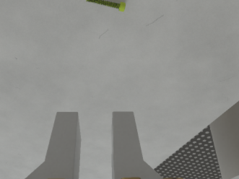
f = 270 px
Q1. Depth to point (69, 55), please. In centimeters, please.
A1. 22.6 centimeters or so.

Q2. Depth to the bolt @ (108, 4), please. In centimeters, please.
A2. 18.4 centimeters or so.

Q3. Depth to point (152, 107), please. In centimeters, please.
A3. 28.1 centimeters or so.

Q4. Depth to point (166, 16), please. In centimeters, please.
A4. 19.6 centimeters or so.

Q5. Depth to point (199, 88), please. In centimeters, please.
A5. 25.6 centimeters or so.

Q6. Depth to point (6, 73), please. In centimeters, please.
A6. 24.4 centimeters or so.

